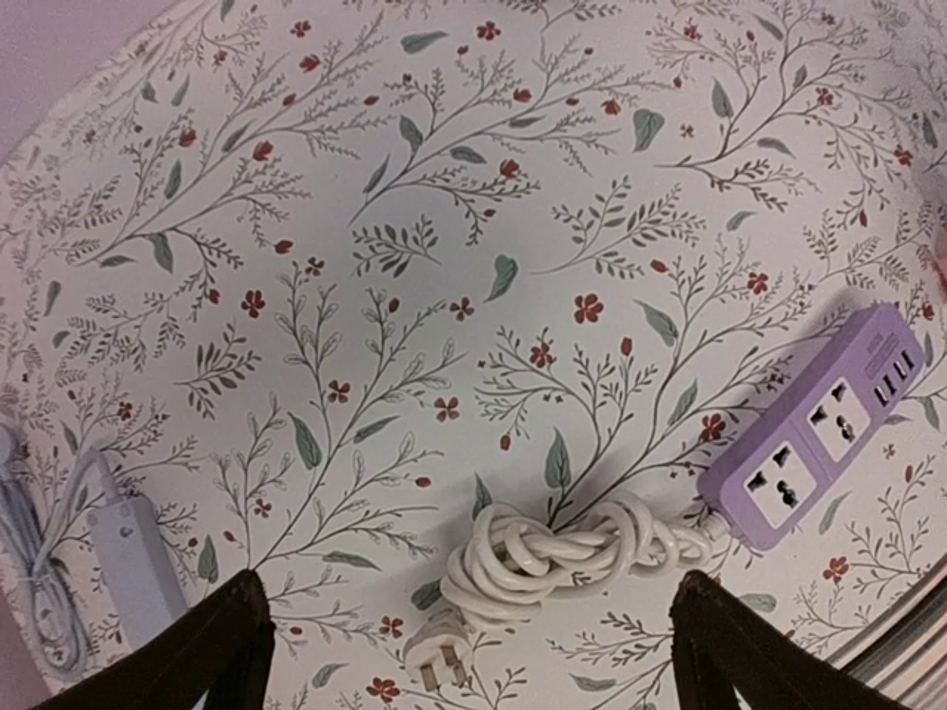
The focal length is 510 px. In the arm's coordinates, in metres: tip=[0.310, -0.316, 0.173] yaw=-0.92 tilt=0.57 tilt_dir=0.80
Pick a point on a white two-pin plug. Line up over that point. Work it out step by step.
White two-pin plug: pixel (438, 656)
Spot straight below the gripper: (501, 486)
Error right in the picture ≈ -0.030 m
Error up in the picture ≈ -0.087 m
Picture right, in the arm's axes = (cos(yaw), sin(yaw)) = (cos(-0.92), sin(-0.92)) = (0.606, -0.796)
Picture up, in the arm's axes = (-sin(yaw), cos(yaw)) = (0.796, 0.606)
Move = error right × picture right + error up × picture up = -0.030 × (0.606, -0.796) + (-0.087) × (0.796, 0.606) = (-0.087, -0.029) m
New position = tip + move = (0.310, -0.316) + (-0.087, -0.029) = (0.223, -0.345) m
Length of the move = √((-0.087)² + (-0.029)²) = 0.092 m
Lined up before the move (within 0.02 m)? 0.092 ≥ 0.02, so no
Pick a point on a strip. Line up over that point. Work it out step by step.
Strip: pixel (819, 450)
Spot straight below the gripper: (501, 486)
Error right in the picture ≈ 0.169 m
Error up in the picture ≈ 0.015 m
Picture right, in the arm's axes = (cos(yaw), sin(yaw)) = (cos(-0.92), sin(-0.92)) = (0.606, -0.796)
Picture up, in the arm's axes = (-sin(yaw), cos(yaw)) = (0.796, 0.606)
Move = error right × picture right + error up × picture up = 0.169 × (0.606, -0.796) + 0.015 × (0.796, 0.606) = (0.114, -0.125) m
New position = tip + move = (0.310, -0.316) + (0.114, -0.125) = (0.424, -0.441) m
Length of the move = √(0.114² + (-0.125)²) = 0.169 m
Lined up before the move (within 0.02 m)? 0.169 ≥ 0.02, so no
